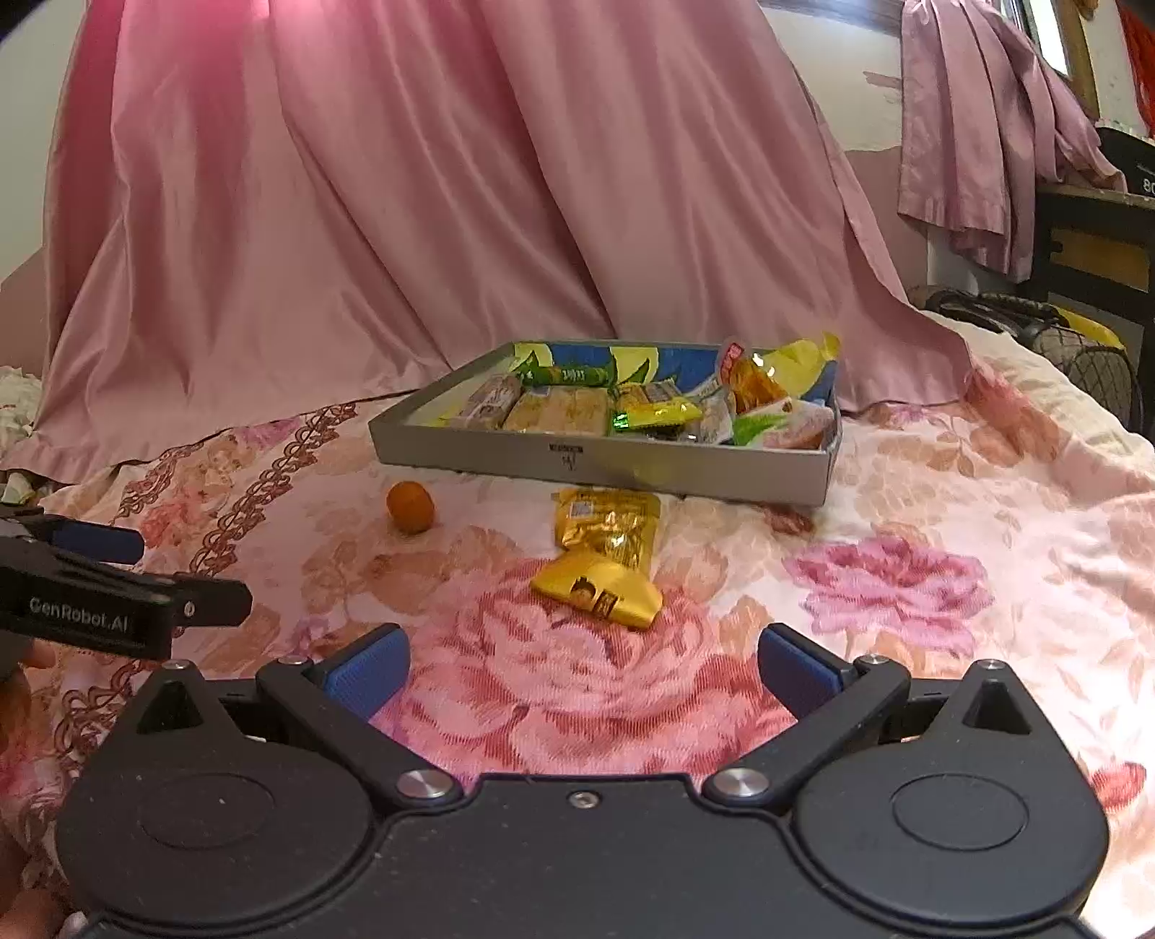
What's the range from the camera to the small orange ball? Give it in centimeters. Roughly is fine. 32
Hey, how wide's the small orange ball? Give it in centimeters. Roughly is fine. 3
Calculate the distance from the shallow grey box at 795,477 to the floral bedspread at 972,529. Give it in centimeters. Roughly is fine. 13
